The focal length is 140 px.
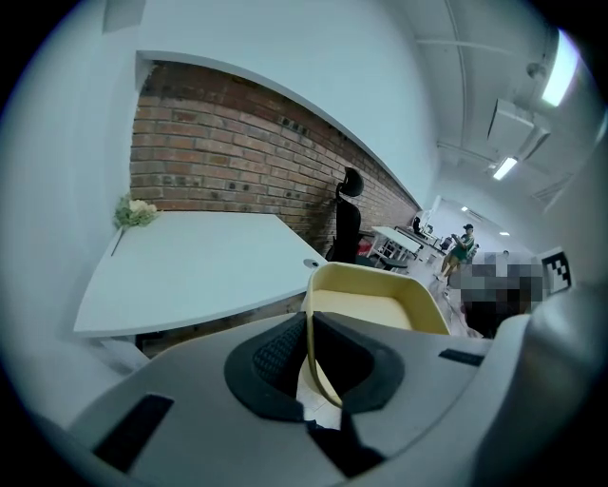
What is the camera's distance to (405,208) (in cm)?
275.2

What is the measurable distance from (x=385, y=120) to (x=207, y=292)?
60.96 inches

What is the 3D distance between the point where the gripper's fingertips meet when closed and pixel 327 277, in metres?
0.04

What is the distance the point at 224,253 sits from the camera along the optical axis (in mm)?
447

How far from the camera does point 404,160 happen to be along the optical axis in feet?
4.55

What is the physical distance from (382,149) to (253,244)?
51.55 inches

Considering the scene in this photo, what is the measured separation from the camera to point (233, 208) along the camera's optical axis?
0.75m

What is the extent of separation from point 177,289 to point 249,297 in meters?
0.18

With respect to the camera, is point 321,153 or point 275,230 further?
point 321,153

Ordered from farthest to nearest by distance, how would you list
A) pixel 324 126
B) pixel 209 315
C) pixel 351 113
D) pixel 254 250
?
1. pixel 324 126
2. pixel 351 113
3. pixel 254 250
4. pixel 209 315

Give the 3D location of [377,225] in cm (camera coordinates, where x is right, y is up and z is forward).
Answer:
(115.5, 27.9, 215.6)

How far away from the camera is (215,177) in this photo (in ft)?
2.01

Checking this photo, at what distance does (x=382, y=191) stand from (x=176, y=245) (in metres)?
2.08

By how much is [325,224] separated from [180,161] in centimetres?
115.4

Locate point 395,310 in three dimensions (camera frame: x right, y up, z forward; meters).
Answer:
(0.118, -0.089, 0.161)

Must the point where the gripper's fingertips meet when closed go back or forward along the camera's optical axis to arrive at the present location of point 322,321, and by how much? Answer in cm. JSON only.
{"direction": "back", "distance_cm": 1.8}

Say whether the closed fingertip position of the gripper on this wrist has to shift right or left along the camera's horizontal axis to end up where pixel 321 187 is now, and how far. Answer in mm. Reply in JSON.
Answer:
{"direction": "right", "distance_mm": 116}

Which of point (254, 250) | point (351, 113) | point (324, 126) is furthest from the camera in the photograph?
point (324, 126)

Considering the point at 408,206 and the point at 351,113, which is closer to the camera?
the point at 351,113

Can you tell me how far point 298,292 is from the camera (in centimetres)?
42.4

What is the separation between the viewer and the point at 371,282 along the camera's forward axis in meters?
0.16

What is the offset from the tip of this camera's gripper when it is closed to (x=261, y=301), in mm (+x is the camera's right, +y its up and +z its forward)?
(-120, -94, 233)

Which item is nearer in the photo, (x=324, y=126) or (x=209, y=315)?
(x=209, y=315)

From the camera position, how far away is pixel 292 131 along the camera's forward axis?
2.336ft

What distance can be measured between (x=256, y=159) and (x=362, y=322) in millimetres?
845

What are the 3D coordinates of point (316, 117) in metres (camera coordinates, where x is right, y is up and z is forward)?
(0.071, 0.793, 0.733)

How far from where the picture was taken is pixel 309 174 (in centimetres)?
94.3
